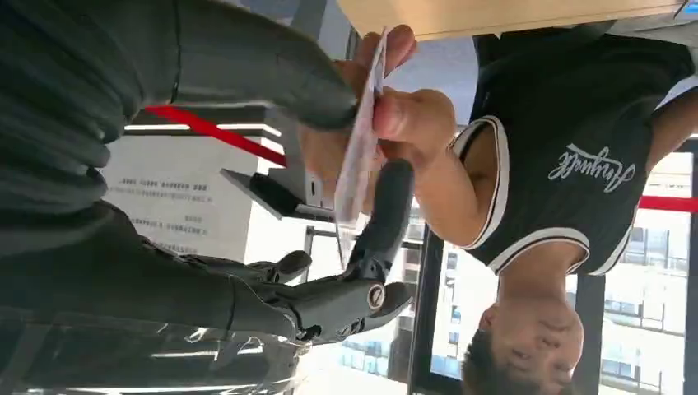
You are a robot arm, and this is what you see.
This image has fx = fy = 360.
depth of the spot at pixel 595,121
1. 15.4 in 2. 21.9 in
2
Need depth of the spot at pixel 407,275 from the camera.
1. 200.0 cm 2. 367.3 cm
2
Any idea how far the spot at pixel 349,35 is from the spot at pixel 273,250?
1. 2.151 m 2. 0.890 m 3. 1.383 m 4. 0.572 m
1
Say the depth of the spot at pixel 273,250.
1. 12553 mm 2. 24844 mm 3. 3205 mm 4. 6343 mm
3
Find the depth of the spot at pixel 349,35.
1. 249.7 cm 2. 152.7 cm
2
